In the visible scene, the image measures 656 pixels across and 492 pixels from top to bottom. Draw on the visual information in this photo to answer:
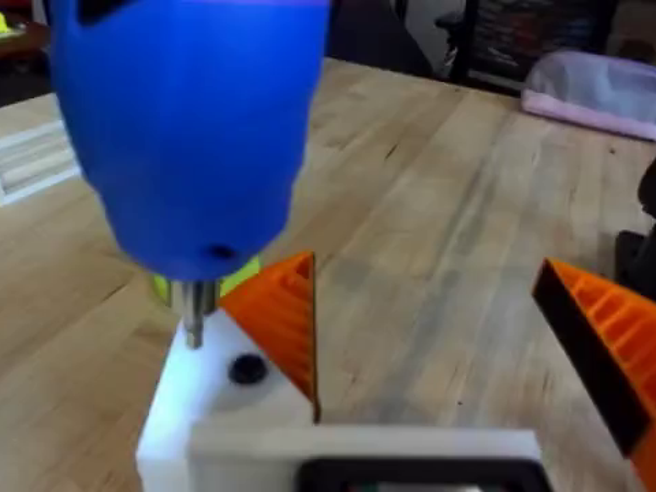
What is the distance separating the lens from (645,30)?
177.8cm

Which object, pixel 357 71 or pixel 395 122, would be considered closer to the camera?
pixel 395 122

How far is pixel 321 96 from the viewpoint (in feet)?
2.819

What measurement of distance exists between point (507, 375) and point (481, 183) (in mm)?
315

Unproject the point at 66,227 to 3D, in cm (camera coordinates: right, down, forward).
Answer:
(-26.1, -1.8, 48.7)

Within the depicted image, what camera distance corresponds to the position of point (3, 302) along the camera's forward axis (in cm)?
39.9

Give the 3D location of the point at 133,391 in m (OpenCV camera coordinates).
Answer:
(-0.135, 0.101, 0.340)

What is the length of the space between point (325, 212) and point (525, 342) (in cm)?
24.3

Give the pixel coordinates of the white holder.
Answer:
(211, 409)

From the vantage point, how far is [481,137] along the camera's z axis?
0.767 metres

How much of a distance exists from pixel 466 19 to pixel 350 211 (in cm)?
164.4

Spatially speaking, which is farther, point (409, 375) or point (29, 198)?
point (29, 198)

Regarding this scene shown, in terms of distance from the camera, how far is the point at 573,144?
770 millimetres

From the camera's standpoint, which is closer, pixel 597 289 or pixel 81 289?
pixel 597 289

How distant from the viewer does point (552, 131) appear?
0.806m

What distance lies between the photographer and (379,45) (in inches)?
83.76

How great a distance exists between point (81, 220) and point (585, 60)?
0.769 m

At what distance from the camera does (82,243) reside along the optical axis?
469 millimetres
